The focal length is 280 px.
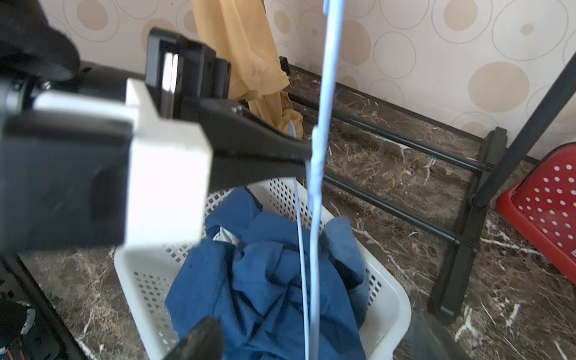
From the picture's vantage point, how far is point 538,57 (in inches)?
16.97

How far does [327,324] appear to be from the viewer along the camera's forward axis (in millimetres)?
316

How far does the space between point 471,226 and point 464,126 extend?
0.930 feet

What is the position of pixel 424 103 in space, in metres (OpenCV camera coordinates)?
(0.334, -0.174, 0.635)

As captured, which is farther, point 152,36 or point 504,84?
point 504,84

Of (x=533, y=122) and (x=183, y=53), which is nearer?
(x=183, y=53)

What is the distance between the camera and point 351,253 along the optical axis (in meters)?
0.36

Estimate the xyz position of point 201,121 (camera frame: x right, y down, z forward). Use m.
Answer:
(-0.043, -0.028, 0.145)

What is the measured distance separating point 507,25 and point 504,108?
0.16 metres

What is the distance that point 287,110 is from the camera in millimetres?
648

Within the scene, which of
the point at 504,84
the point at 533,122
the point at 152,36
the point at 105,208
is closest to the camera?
the point at 105,208

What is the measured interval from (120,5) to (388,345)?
831 mm

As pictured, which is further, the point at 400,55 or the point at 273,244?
the point at 400,55

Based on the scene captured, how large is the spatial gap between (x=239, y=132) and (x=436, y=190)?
0.48 m

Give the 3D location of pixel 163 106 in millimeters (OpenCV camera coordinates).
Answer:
(-61, -35, 144)

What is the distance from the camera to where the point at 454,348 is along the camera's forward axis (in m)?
0.07

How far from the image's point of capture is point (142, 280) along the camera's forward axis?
0.41 metres

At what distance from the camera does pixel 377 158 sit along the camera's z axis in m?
0.57

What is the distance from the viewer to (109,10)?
2.173 ft

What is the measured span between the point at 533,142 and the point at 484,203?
0.452 ft

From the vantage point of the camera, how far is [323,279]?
335 millimetres

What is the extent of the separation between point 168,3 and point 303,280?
2.511 ft

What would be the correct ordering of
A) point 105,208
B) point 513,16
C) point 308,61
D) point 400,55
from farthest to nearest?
point 308,61, point 400,55, point 513,16, point 105,208
